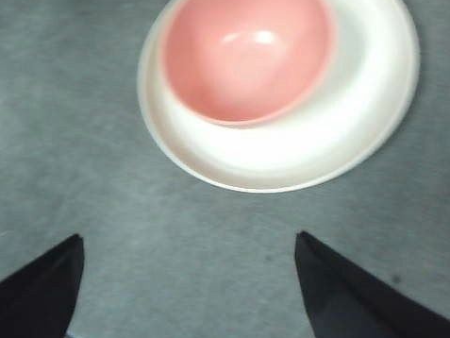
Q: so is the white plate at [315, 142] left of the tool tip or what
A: No
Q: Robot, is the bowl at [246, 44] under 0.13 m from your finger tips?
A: No
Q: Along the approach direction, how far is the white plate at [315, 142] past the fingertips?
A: Around 186 mm
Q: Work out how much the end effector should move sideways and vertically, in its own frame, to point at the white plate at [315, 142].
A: 93 mm to the right / 38 mm down
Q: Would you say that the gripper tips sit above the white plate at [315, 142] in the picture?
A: No
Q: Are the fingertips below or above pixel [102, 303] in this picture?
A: Above
